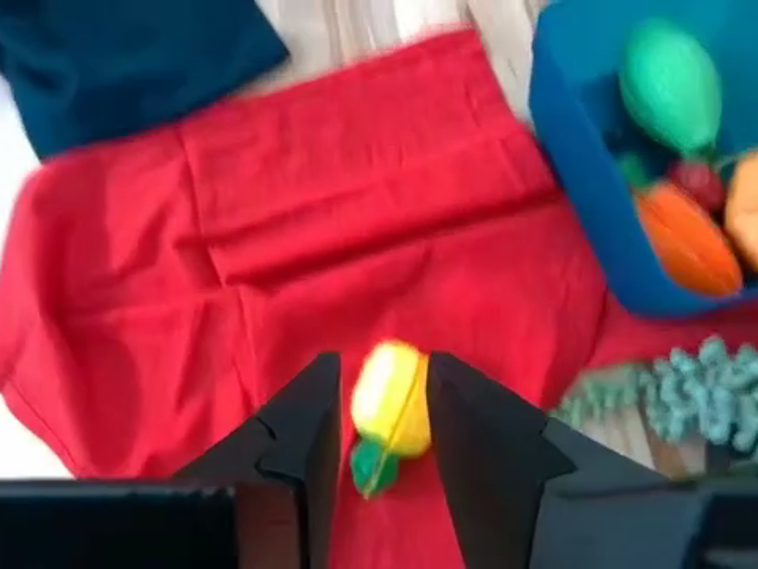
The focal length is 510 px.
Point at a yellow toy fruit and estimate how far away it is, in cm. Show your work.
Pixel: (390, 392)
Opposite edges: (387, 342), (392, 454)
Size in the image = sqrt((392 - 387)^2 + (454 - 342)^2) = 112 px
True size: about 5.6 cm
Depth = focal length * true size / size in the image = 510 * 5.6 / 112 = 25.5 cm
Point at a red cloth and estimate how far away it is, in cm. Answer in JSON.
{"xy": [330, 218], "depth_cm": 32.8}
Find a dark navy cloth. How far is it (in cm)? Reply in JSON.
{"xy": [112, 64], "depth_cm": 38.0}
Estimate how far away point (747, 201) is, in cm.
27.1
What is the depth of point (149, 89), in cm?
37.5
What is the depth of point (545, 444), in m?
0.066
